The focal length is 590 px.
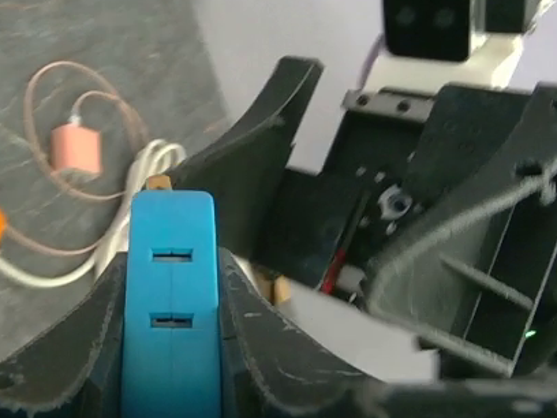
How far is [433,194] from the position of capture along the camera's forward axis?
0.243 m

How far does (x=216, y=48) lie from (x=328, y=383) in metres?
0.832

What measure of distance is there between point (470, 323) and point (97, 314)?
0.493ft

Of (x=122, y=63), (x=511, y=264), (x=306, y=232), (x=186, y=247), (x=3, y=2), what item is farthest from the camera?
(x=122, y=63)

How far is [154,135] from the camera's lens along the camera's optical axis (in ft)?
2.176

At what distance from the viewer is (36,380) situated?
0.230 ft

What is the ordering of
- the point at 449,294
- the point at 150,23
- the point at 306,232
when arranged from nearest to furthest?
1. the point at 449,294
2. the point at 306,232
3. the point at 150,23

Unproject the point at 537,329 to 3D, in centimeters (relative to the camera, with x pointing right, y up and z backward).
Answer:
(12.3, -5.8, -31.1)

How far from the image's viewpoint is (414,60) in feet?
0.946

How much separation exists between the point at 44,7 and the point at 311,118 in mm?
391

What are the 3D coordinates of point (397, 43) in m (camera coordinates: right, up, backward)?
(0.055, 0.078, -0.288)

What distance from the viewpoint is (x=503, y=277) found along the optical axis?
0.220 meters

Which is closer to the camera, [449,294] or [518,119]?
[449,294]

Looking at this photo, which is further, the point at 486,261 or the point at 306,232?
the point at 306,232

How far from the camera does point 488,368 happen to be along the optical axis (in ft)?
0.672

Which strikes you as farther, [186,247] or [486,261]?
[486,261]

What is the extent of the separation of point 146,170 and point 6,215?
0.168m

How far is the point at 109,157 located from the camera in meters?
0.586

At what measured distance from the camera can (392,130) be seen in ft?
0.912

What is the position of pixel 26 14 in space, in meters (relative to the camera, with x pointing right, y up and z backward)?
(-0.243, 0.189, -0.535)

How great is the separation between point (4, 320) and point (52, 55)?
26.6 centimetres

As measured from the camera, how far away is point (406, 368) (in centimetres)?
82.9

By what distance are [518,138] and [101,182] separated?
437 mm
